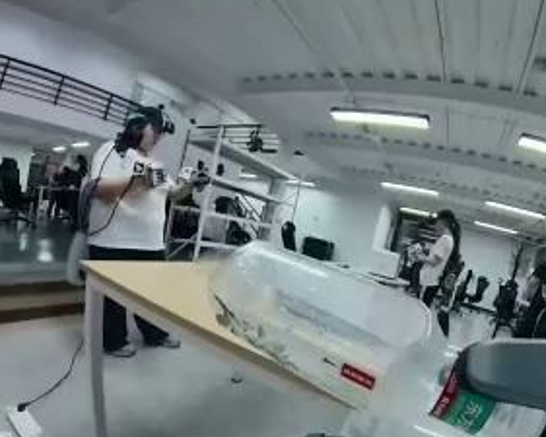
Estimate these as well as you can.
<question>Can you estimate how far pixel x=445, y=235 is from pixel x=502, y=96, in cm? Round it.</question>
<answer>approx 155 centimeters</answer>
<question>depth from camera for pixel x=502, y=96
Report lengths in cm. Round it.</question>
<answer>Close to 240 centimeters.</answer>
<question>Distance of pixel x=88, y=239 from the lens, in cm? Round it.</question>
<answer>That's 162 centimeters.</answer>
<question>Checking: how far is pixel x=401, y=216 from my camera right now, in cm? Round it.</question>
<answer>Roughly 491 centimeters.</answer>
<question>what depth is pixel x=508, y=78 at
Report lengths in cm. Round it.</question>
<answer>That's 224 centimeters.</answer>
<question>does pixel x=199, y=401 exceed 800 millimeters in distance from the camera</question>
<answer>yes</answer>
